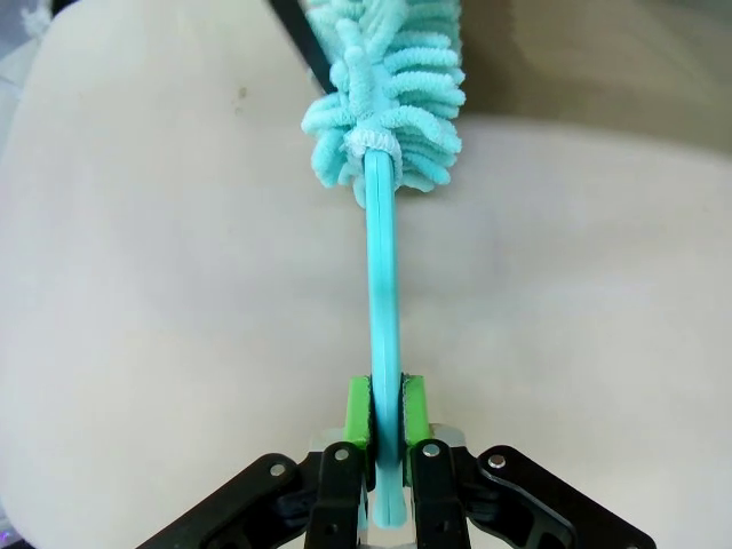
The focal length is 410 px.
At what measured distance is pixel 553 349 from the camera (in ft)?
0.676

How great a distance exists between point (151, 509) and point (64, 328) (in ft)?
0.505

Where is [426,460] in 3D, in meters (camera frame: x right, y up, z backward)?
(0.014, -0.046, -0.100)

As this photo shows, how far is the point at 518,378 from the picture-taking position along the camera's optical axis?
0.208 metres

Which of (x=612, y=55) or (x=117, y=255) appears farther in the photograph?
(x=117, y=255)

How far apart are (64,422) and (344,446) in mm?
295

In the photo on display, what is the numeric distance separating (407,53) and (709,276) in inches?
8.34

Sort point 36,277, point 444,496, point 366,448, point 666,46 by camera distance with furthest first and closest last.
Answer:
point 36,277
point 666,46
point 366,448
point 444,496

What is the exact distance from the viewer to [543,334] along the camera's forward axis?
20.7 centimetres

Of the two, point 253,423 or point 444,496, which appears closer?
point 444,496

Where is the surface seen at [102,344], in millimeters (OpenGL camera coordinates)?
(-195, -45, -254)

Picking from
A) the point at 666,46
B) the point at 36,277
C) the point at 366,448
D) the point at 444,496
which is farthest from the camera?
the point at 36,277

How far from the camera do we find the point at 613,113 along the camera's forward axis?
0.206 metres

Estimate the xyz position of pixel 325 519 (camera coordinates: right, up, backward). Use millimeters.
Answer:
(-11, -53, -82)

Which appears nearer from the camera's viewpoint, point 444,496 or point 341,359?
point 444,496

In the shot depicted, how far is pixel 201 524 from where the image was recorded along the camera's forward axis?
3.17 inches

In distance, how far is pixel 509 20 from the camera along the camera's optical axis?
0.219 metres

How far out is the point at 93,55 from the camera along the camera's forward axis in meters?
0.280

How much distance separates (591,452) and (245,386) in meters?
0.205

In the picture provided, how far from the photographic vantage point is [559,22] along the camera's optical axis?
0.213m

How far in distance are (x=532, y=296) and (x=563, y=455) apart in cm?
9.2

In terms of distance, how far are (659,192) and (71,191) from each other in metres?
0.419

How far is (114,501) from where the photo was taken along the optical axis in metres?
0.247
